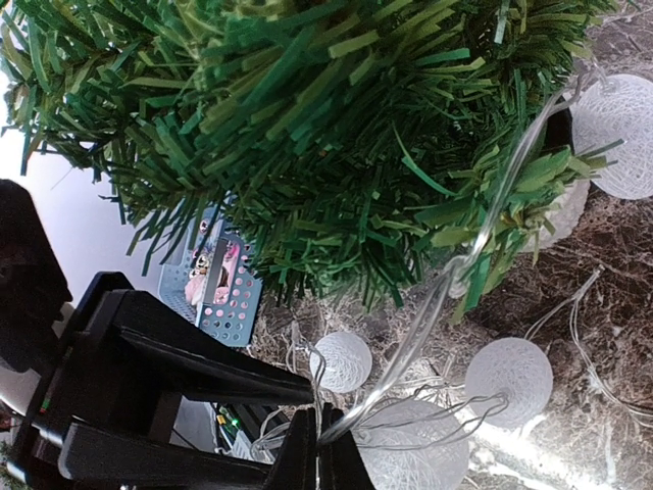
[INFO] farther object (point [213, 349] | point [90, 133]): point [213, 349]
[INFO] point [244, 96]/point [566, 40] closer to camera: point [244, 96]
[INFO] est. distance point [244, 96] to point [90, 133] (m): 0.057
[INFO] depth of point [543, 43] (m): 0.070
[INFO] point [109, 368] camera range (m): 0.111
